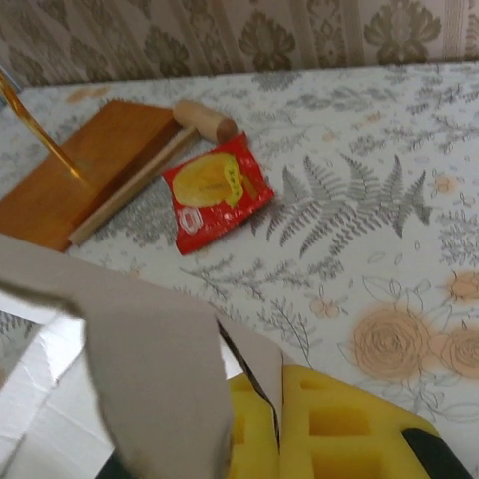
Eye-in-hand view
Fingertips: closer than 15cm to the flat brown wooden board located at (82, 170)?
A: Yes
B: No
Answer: B: No
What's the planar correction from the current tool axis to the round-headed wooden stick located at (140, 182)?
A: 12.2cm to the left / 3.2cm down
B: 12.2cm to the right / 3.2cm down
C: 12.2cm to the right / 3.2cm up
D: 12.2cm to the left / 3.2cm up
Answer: A: 12.2cm to the left / 3.2cm down
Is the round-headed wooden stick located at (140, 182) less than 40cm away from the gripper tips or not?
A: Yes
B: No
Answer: A: Yes
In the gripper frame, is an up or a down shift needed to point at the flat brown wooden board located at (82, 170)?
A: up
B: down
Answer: B: down
